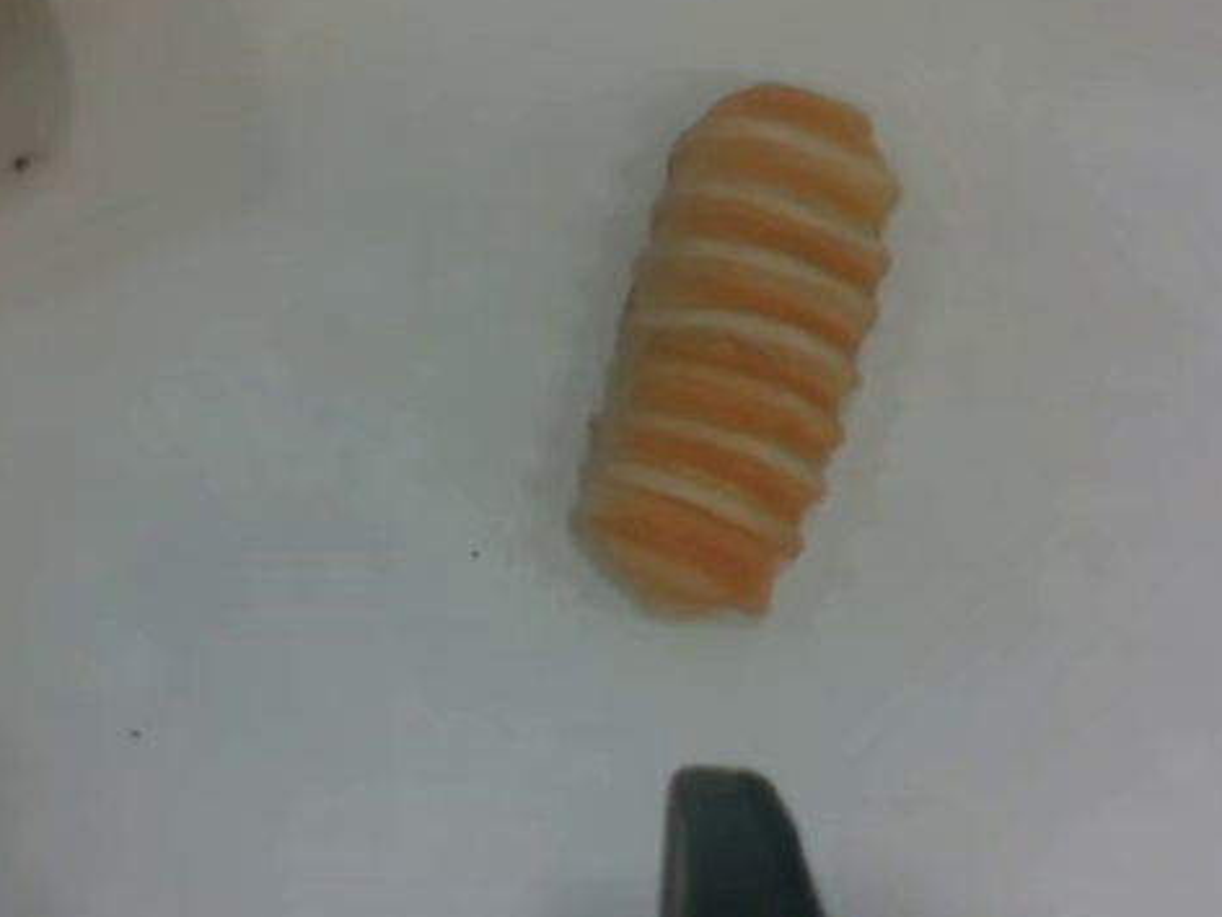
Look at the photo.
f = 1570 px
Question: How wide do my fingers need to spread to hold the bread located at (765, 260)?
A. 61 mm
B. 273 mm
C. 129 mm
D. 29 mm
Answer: A

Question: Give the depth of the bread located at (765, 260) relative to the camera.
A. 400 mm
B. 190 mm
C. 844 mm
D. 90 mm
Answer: A

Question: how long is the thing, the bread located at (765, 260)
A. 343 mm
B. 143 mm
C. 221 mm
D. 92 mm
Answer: B

